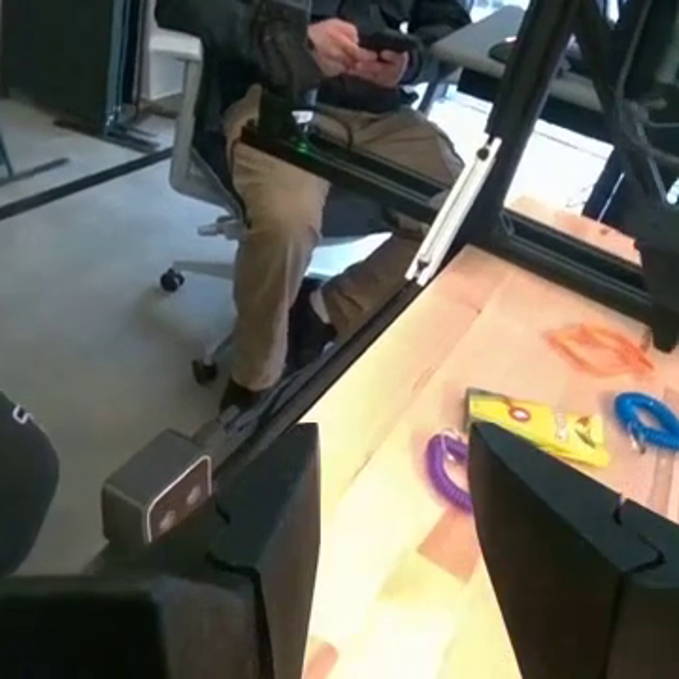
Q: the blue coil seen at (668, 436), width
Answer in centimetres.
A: 5.4 cm.
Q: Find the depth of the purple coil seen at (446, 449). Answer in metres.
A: 0.385 m.
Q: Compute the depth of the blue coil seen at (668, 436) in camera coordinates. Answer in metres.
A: 0.439 m.
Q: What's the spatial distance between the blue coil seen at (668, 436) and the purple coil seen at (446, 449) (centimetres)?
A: 17.8 cm.
